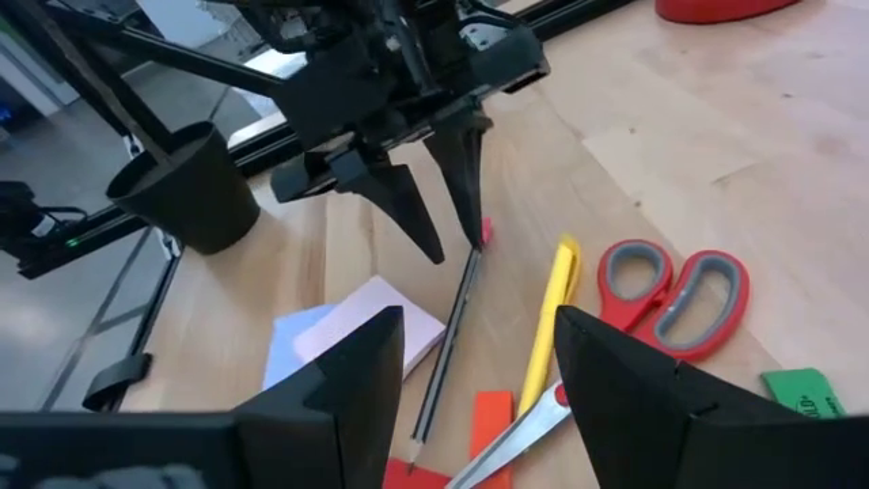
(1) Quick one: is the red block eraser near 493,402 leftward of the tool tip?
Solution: Nope
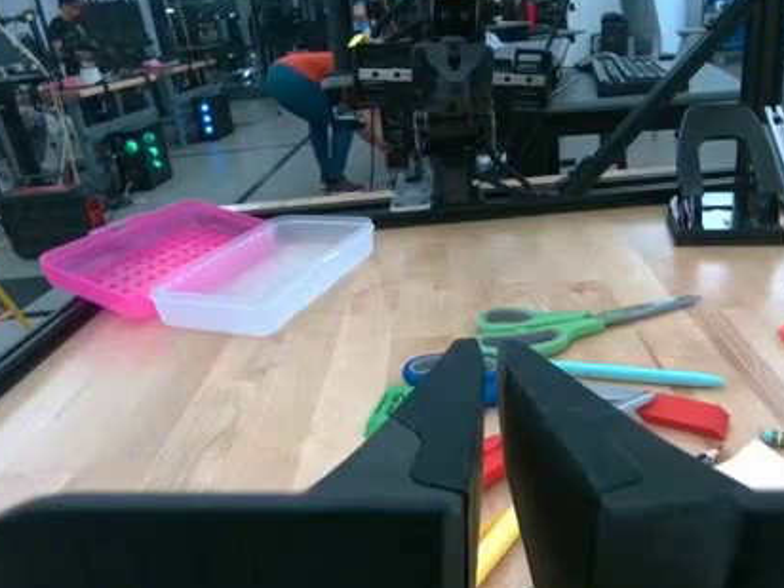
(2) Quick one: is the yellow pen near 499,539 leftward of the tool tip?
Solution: Nope
